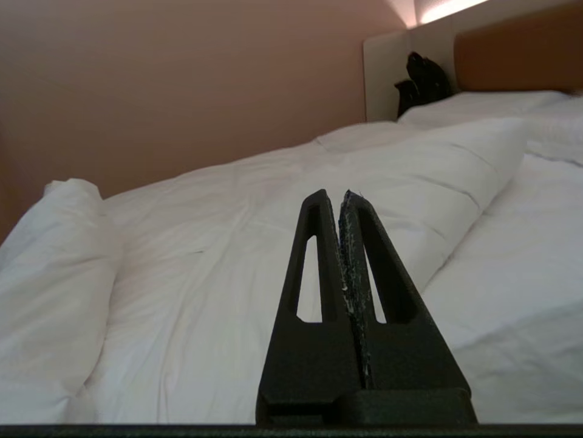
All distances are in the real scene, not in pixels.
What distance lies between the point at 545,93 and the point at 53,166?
8.969 ft

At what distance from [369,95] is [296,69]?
1.751 ft

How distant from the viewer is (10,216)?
2439 mm

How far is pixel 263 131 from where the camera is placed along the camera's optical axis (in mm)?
2718

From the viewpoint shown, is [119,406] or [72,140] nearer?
[119,406]

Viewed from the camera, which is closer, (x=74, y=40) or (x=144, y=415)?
(x=144, y=415)

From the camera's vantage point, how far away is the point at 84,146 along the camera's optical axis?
99.76 inches

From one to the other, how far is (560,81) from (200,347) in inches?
66.04

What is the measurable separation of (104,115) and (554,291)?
2.581 m

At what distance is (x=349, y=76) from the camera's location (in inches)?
106.05

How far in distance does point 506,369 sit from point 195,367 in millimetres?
449

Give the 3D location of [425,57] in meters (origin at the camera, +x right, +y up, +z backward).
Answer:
(0.790, 0.948, -2.271)

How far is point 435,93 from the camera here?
7.238ft

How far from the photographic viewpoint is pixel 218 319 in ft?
1.984

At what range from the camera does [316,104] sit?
272.0cm

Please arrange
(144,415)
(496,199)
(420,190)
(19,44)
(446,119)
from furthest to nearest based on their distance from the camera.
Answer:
(19,44) > (446,119) > (496,199) > (420,190) > (144,415)

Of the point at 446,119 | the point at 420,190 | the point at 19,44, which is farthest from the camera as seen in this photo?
the point at 19,44

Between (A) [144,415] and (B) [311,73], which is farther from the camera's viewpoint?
(B) [311,73]

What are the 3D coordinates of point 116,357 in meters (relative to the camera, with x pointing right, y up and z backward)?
(-0.269, -0.213, -0.612)

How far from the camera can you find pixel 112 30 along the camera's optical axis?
2332 millimetres

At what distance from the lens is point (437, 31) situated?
2299 mm

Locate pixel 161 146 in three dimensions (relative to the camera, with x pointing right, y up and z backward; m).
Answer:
(-0.854, 0.475, -2.622)

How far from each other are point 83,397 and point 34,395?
0.262 feet
